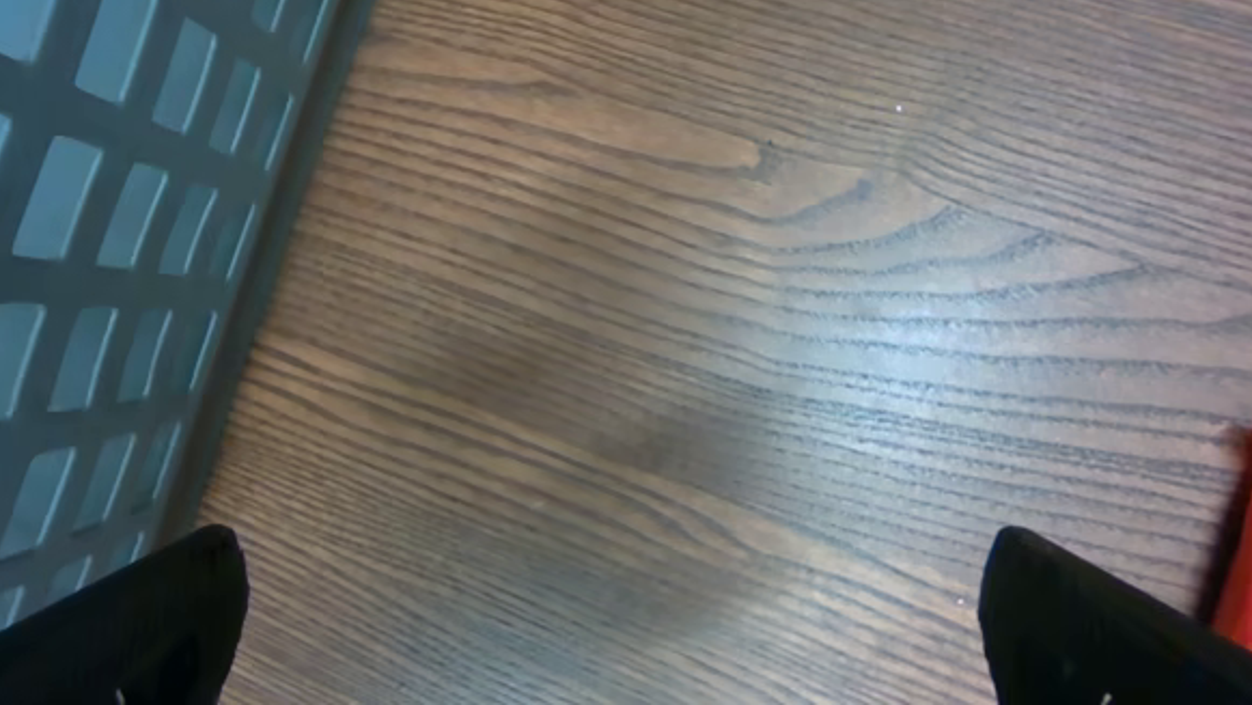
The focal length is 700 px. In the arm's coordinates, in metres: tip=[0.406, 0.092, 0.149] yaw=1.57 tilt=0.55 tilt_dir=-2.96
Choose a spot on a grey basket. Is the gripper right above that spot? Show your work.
Grey basket: pixel (132, 50)
Going straight down, the gripper lands at: (646, 449)
Error right in the image ≈ -0.107 m
Error up in the image ≈ 0.095 m
Image right, in the arm's axes = (cos(yaw), sin(yaw)) = (cos(1.57), sin(1.57)) = (0.001, 1.000)
Image up, in the arm's axes = (-sin(yaw), cos(yaw)) = (-1.000, 0.001)
Move = error right * image right + error up * image up = -0.107 * (0.001, 1.000) + 0.095 * (-1.000, 0.001) = (-0.095, -0.107) m
Goal = tip + move = (0.406, 0.092) + (-0.095, -0.107) = (0.311, -0.015) m
Distance to move = sqrt((-0.095)^2 + (-0.107)^2) = 0.143 m
Lined up (within 0.02 m)? 0.143 >= 0.02, so no
